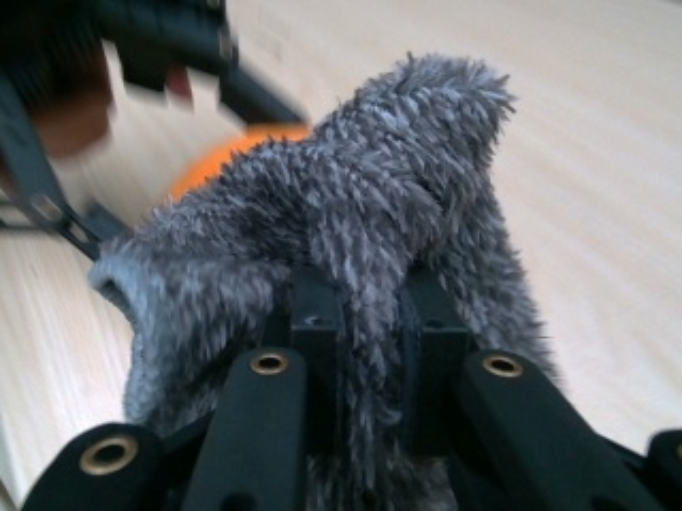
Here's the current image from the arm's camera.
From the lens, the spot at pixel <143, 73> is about 16.3 cm away.
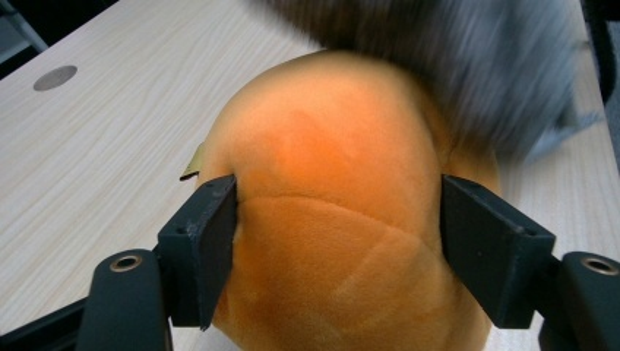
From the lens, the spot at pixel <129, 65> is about 34.8 cm away.
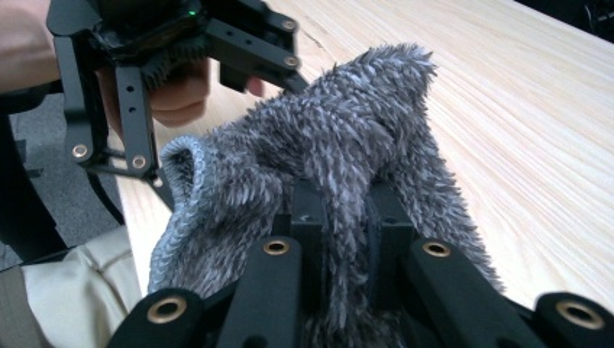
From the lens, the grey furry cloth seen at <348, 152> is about 8.6 cm away.
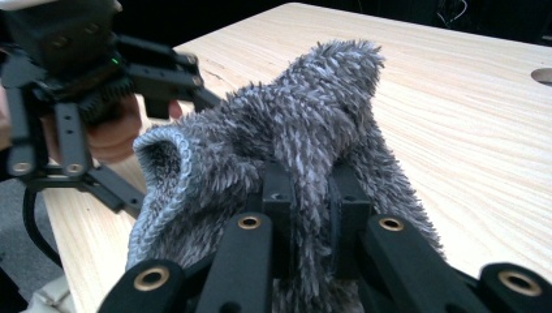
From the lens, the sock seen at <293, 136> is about 8.3 cm away.
